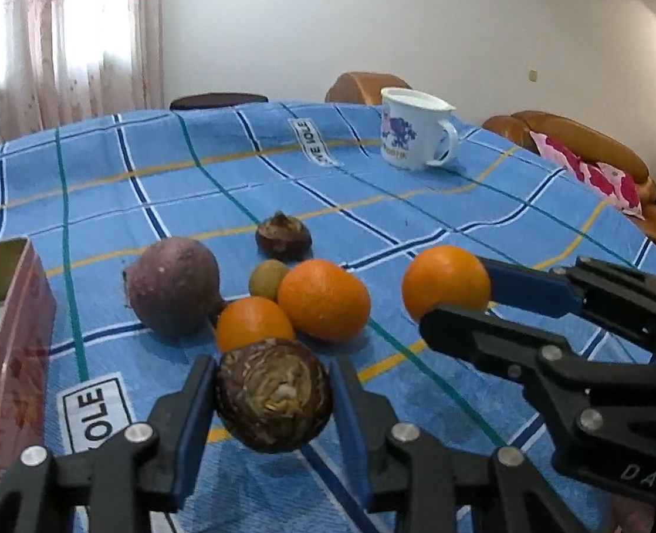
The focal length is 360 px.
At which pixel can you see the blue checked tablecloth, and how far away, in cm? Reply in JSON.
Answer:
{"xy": [401, 202], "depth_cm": 35.4}

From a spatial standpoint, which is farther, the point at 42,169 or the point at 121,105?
the point at 121,105

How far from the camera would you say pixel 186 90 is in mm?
2220

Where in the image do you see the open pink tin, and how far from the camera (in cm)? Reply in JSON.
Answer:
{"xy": [13, 343], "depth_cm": 10.6}

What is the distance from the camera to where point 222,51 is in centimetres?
212.0

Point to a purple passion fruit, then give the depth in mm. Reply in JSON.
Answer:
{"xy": [173, 287], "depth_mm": 153}

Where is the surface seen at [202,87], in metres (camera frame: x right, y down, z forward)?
(-0.855, -1.301, 2.232)

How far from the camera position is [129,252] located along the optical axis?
23.1 cm

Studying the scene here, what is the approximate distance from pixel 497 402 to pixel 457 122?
19.34 inches

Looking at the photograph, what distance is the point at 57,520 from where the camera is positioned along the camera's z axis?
0.044m

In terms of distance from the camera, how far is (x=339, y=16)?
2072 millimetres

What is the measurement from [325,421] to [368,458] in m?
0.035

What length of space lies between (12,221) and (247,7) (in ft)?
8.082

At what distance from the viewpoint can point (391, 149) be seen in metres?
0.470

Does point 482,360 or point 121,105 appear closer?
point 482,360

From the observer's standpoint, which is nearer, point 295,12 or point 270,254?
point 270,254

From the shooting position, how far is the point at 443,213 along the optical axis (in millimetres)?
345

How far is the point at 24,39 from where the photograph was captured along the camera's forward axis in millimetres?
738

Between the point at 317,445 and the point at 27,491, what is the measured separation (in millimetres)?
112

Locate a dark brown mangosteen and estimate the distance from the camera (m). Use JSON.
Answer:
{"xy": [273, 402], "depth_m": 0.097}

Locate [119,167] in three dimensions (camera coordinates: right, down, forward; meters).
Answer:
(-0.226, -0.112, 0.338)
